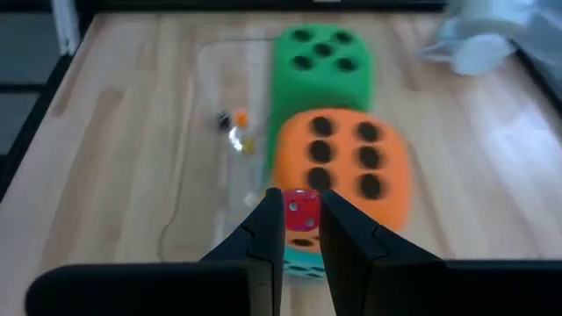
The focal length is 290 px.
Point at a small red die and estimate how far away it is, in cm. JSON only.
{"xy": [303, 203], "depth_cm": 10.6}
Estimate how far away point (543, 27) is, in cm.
42.4
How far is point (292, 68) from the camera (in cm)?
20.8
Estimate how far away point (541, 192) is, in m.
0.343
